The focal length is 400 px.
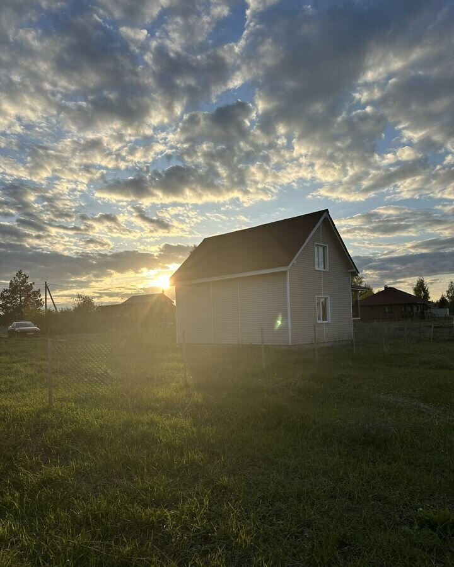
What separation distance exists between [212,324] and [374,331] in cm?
996

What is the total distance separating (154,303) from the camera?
207ft

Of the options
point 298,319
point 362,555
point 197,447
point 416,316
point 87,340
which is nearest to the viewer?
point 362,555

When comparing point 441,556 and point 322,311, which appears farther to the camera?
point 322,311

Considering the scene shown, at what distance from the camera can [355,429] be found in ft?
18.4

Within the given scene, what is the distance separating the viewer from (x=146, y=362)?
1451 cm

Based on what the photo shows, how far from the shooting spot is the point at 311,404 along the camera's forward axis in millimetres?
7512

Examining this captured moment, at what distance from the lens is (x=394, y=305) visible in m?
62.9

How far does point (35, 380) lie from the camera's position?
35.6 feet

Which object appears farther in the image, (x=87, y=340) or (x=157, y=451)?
(x=87, y=340)

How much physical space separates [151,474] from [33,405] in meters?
4.07

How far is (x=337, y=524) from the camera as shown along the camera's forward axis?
3.45 meters

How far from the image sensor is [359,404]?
7.59 metres

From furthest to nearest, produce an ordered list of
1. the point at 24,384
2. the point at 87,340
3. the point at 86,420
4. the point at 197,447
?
1. the point at 87,340
2. the point at 24,384
3. the point at 86,420
4. the point at 197,447

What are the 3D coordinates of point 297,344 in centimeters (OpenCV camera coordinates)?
(325, 282, 1828)

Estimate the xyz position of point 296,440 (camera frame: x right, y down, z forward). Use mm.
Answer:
(967, 2204, 5586)

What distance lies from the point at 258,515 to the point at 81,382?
785 cm

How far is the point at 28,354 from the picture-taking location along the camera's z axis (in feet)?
58.7

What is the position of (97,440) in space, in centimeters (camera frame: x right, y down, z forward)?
(-185, 225, 570)

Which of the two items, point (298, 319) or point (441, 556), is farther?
point (298, 319)

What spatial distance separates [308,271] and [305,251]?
39.8 inches

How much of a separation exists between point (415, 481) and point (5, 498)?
430 centimetres

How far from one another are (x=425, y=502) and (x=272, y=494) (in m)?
1.47
